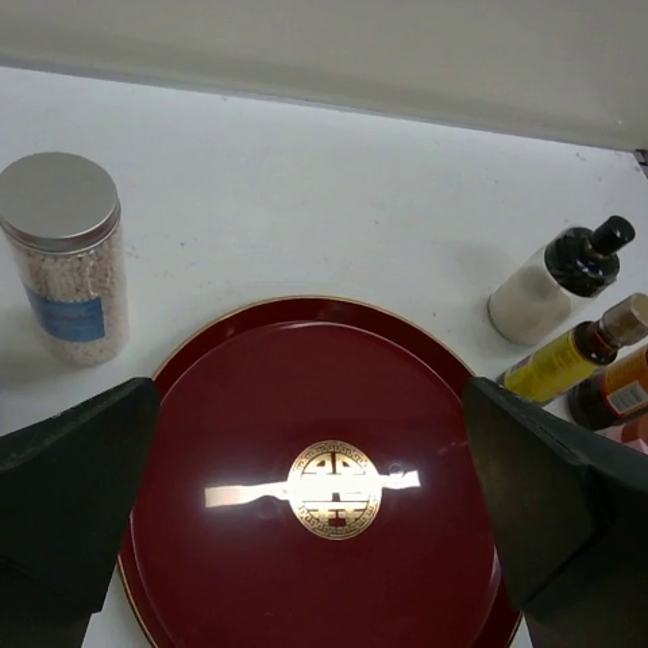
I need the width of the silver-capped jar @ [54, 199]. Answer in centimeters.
about 5.8 centimeters
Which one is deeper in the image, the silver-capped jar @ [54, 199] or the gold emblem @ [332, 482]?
the gold emblem
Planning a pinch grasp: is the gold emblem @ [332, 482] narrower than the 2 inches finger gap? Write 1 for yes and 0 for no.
0
